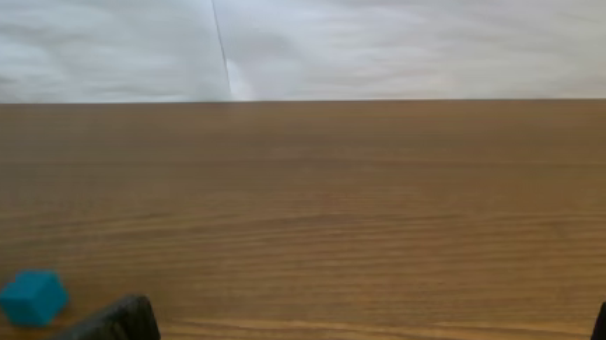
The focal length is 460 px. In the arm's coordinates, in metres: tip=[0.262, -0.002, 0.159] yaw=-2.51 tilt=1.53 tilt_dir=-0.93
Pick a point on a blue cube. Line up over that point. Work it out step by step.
Blue cube: at (32, 295)
Going straight down, the gripper lands: below the image
Error right in the image ≈ -0.240 m
Error up in the image ≈ 0.152 m
Image right, in the arm's axes = (cos(yaw), sin(yaw)) = (cos(-2.51), sin(-2.51)) = (-0.807, -0.590)
Image up, in the arm's axes = (-sin(yaw), cos(yaw)) = (0.590, -0.807)
Move = error right · image right + error up · image up = -0.240 · (-0.807, -0.590) + 0.152 · (0.590, -0.807) = (0.283, 0.019) m
Goal = tip + move = (0.262, -0.002) + (0.283, 0.019) = (0.545, 0.017) m
Distance to move = √(0.283² + 0.019²) = 0.284 m
Lined up before moving (within 0.02 m)? 0.284 ≥ 0.02, so no
